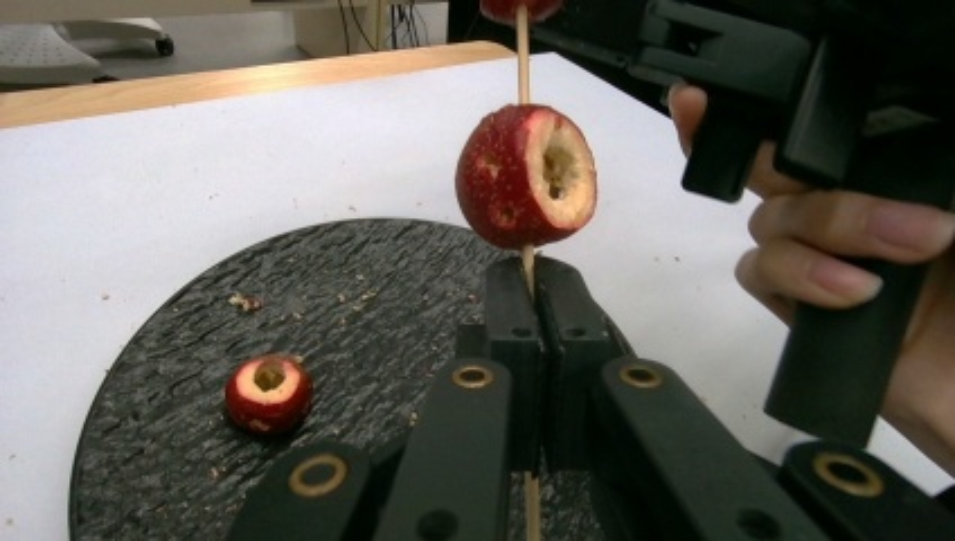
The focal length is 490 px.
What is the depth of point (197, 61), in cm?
159.1
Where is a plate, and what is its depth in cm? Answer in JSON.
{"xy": [170, 339], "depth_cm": 18.9}
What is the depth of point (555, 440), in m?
0.08
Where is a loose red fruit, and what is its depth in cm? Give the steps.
Position in the image: (269, 395)
Edge pixels: (226, 394), (311, 394)
Span in the image = 311 − 226 = 85 px
Physical span ≈ 2.9 cm
Depth = focal length × physical span ÷ span in the image = 490 × 2.9 ÷ 85 = 16.7 cm
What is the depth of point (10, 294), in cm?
21.5
